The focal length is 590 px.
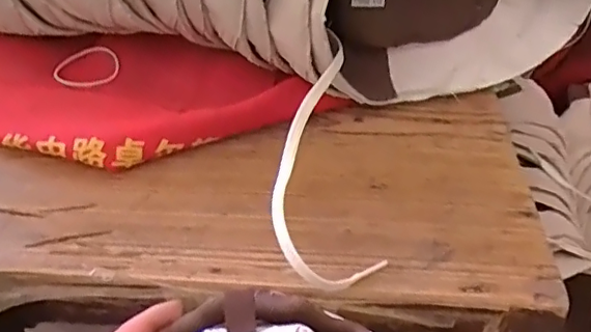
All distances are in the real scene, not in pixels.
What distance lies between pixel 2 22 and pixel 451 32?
0.34m

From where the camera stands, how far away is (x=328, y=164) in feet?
1.36

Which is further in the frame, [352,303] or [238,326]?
[352,303]

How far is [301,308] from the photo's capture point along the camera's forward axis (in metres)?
0.33

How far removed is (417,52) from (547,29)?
0.10m

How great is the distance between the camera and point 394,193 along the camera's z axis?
1.324 feet

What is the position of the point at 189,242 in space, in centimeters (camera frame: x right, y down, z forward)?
(-6.6, 4.7, 37.0)

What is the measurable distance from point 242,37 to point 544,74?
0.43 metres

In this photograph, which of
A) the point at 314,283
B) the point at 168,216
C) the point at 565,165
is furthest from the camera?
the point at 565,165

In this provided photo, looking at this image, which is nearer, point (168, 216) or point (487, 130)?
point (168, 216)

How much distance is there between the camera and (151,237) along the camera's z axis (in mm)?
372

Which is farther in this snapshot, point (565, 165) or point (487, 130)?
point (565, 165)

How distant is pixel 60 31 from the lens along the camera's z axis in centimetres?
47.4

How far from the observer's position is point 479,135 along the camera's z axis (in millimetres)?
443

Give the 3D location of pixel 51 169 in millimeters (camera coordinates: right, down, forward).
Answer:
(-163, 2, 397)

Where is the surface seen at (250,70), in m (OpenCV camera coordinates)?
(-0.035, -0.075, 0.465)

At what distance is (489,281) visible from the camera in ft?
1.18

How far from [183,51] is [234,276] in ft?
0.66

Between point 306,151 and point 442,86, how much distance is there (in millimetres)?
123

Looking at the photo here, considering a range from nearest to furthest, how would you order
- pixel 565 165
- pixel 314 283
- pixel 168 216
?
1. pixel 314 283
2. pixel 168 216
3. pixel 565 165

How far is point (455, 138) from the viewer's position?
17.23 inches

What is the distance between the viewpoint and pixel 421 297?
35.4 cm

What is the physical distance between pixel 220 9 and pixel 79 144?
5.21 inches
